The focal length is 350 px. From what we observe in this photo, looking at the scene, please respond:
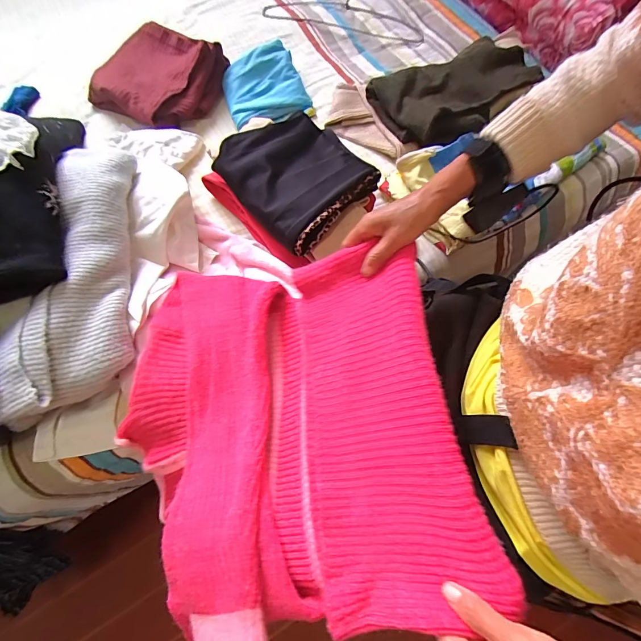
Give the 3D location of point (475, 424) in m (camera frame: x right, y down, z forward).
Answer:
(0.160, 0.107, 0.356)

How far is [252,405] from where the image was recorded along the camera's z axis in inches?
15.55

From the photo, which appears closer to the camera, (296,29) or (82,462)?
(82,462)

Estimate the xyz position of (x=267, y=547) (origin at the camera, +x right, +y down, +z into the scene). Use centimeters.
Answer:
(-5.2, 22.0, 33.5)

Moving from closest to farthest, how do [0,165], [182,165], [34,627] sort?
[0,165] < [182,165] < [34,627]

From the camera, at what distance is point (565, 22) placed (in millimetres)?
642

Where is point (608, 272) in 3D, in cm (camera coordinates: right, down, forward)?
(16.8, -2.8, 20.2)

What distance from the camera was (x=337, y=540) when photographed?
319mm

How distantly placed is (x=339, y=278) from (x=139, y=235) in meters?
0.332

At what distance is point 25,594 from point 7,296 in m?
0.575

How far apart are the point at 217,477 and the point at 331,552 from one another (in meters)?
0.141

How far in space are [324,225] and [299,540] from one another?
397 millimetres

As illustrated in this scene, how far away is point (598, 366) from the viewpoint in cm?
21.5

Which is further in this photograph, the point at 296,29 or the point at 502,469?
the point at 296,29

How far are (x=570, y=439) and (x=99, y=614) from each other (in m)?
0.960

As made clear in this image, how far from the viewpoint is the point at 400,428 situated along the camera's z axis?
32.9 cm

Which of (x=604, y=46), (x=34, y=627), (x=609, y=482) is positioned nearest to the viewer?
(x=609, y=482)

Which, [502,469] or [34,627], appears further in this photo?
[34,627]

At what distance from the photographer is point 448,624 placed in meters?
0.264

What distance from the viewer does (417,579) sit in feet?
0.943

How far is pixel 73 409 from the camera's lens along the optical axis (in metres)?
0.474

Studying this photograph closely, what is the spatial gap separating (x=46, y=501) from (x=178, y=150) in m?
0.593

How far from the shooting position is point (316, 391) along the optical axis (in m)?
0.384
